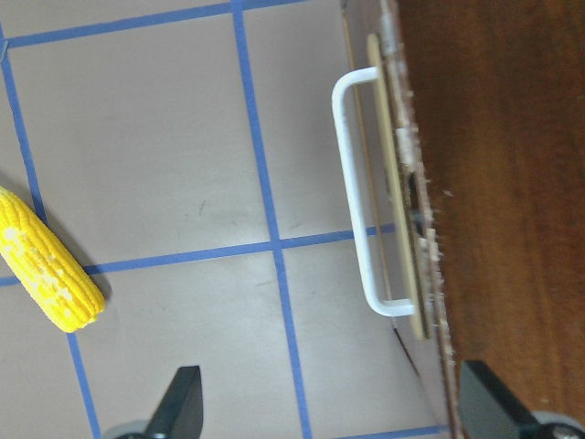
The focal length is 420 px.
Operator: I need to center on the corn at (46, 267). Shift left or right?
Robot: Left.
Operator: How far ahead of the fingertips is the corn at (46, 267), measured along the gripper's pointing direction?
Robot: 258 mm.
